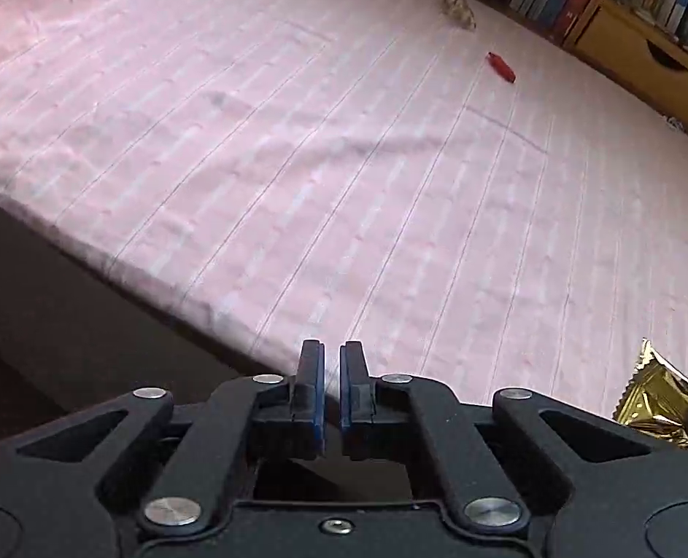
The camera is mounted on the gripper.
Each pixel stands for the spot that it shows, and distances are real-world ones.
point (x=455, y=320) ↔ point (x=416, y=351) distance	3.8 cm.
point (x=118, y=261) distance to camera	28.5 cm.
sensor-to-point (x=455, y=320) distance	33.8 cm.
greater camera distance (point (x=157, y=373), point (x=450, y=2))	Point (x=450, y=2).
